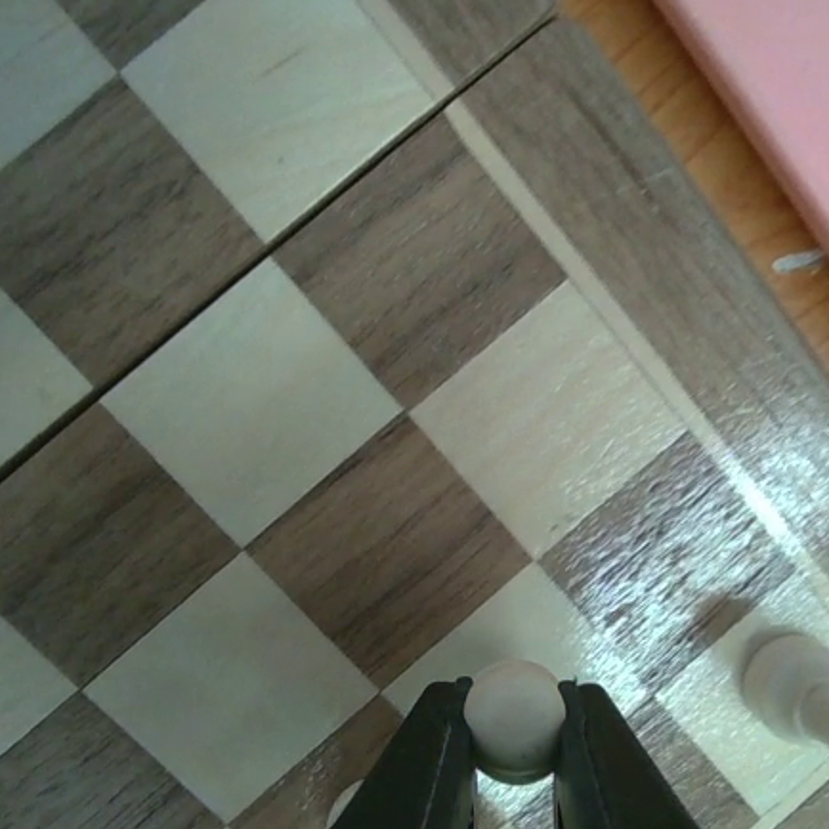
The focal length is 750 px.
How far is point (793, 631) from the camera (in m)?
0.121
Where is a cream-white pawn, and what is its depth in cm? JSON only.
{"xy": [512, 705], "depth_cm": 8.2}
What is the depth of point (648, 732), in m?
0.119
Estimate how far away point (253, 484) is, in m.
0.106
